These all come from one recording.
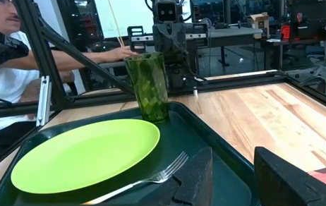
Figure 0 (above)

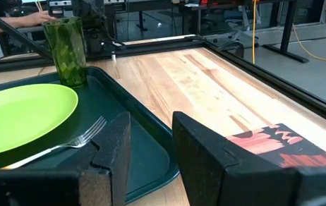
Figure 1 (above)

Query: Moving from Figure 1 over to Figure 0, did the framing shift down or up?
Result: Up.
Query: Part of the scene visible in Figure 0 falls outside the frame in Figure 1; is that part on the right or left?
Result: Left.
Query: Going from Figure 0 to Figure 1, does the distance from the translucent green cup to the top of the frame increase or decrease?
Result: Decrease.
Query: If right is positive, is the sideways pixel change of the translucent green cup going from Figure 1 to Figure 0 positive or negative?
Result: Positive.
